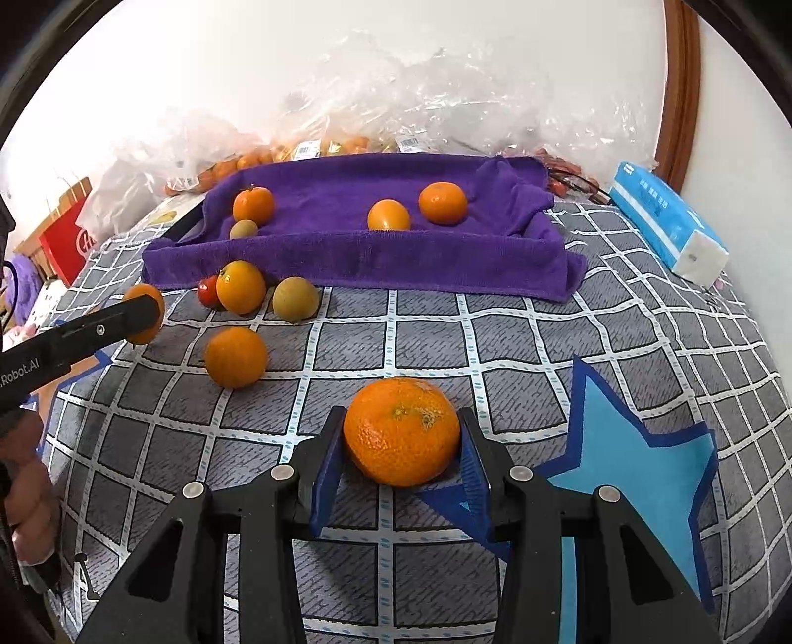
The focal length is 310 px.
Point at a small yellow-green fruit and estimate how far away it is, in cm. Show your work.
Pixel: (295, 298)
Edge pixels: (288, 321), (303, 278)
Span in the image = sqrt((303 - 288)**2 + (321 - 278)**2) = 46 px
Physical span ~ 2.6 cm
Depth = focal length * physical span / span in the image = 310 * 2.6 / 46 = 17.5 cm
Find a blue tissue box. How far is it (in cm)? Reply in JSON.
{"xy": [636, 193], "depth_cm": 23.8}
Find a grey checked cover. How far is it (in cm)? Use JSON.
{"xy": [147, 423], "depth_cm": 11.8}
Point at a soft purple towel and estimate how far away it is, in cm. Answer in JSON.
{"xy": [507, 249], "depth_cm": 16.7}
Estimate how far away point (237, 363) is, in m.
0.129
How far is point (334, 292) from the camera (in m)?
0.190
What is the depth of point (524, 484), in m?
0.070
